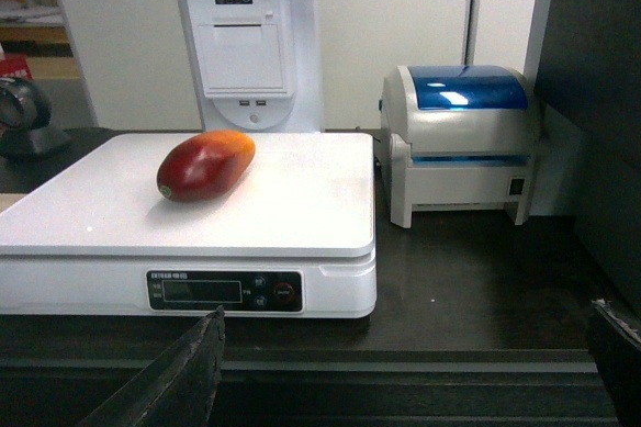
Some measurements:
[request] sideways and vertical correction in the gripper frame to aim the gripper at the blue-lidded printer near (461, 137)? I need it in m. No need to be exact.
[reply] right by 0.10 m, down by 0.10 m
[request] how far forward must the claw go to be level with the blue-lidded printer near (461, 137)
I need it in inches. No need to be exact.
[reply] 16 in
